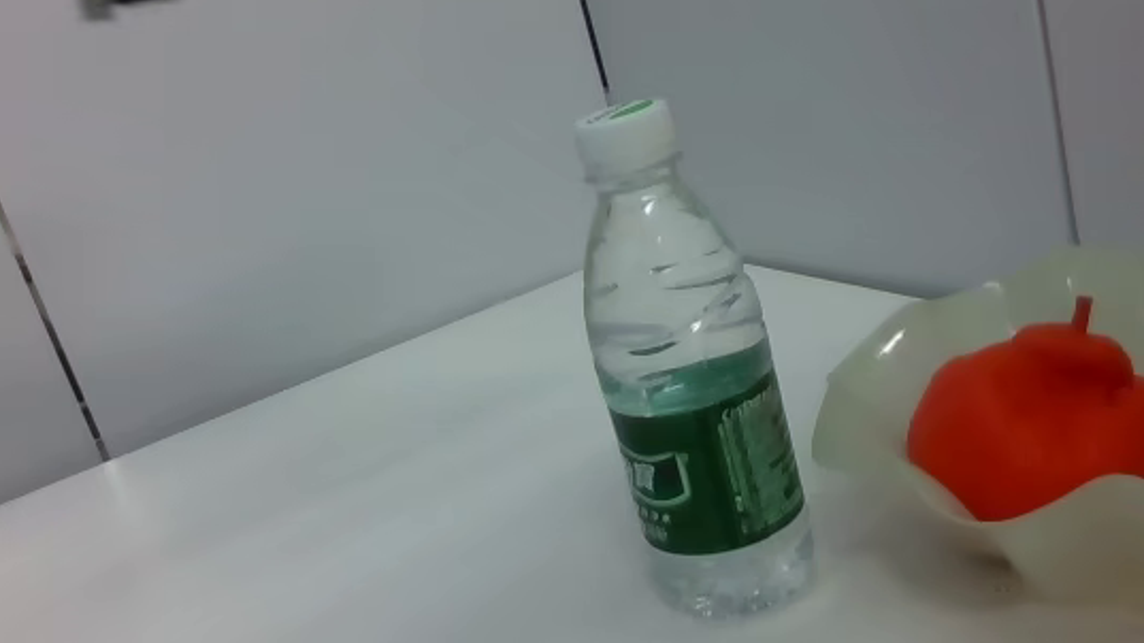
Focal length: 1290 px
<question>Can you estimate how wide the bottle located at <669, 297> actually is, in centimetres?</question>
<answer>5.8 centimetres</answer>
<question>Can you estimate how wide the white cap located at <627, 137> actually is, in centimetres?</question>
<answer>2.2 centimetres</answer>
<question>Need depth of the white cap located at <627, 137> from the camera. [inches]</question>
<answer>15.9 inches</answer>
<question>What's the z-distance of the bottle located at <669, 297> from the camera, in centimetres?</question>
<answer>41.2 centimetres</answer>
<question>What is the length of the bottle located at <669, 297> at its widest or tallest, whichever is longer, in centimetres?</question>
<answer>17.8 centimetres</answer>
